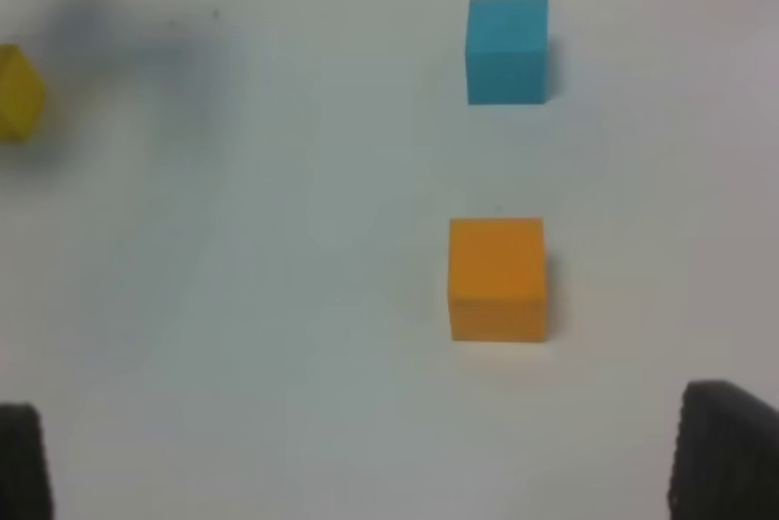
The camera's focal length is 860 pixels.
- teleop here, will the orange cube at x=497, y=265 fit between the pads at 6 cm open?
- yes
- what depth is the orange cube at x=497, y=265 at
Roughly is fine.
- 36 cm
